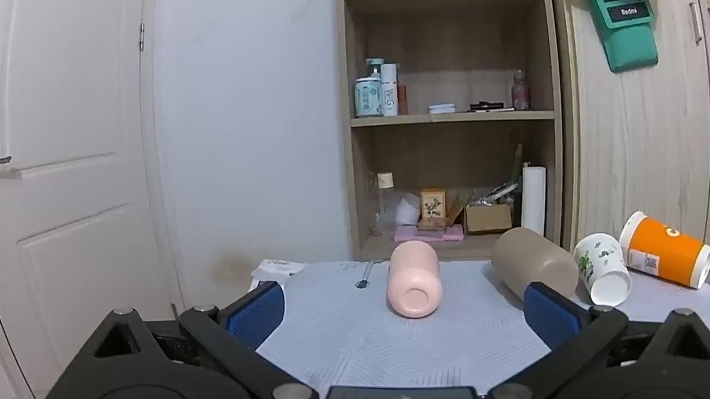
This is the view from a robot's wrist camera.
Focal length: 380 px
[request] Would a 10 cm gap between the fingers be wide enough for the pink bottle? Format: JSON
[reply] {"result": true}
[request] Moving the tan cylinder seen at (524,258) horizontally to reach the pink bottle: right or left? Format: JSON
[reply] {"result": "left"}
[request] With the pink bottle as the goal, is the required motion of the orange paper cup to the left or to the right in the image? Format: JSON
[reply] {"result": "left"}
